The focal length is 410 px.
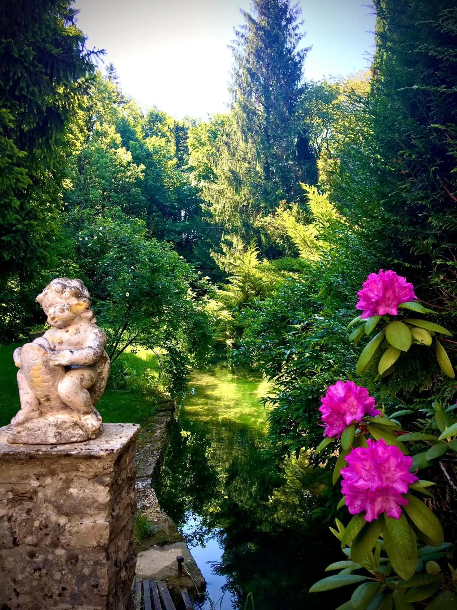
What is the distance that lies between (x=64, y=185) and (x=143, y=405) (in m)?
4.51

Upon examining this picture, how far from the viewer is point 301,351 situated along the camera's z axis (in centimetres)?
378

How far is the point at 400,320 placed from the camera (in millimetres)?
1387

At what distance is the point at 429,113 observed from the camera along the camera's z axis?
2.47m

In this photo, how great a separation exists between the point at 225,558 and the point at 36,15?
7875mm

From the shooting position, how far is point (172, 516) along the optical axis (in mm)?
4668

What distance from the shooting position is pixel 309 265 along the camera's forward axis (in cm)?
485

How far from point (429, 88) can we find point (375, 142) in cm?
54

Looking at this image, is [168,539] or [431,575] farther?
[168,539]

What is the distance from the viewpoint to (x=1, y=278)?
6402mm

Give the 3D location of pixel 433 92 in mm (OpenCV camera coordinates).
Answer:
(1237, -1283, 2471)

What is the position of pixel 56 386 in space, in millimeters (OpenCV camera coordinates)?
(-891, 419, 2121)

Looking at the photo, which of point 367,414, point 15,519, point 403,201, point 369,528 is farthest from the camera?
point 403,201

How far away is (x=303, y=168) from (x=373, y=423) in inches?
739

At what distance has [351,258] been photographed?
2934mm

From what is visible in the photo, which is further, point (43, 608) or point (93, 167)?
point (93, 167)

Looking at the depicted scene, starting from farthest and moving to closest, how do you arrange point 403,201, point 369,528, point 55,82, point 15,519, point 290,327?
1. point 55,82
2. point 290,327
3. point 403,201
4. point 15,519
5. point 369,528

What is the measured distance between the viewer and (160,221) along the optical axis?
21.9 meters

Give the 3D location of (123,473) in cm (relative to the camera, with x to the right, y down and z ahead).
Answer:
(-57, 91, 222)

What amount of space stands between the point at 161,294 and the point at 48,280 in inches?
78.6

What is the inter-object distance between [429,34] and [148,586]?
4.05m

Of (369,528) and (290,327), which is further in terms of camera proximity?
(290,327)

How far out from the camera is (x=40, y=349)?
2.10 m
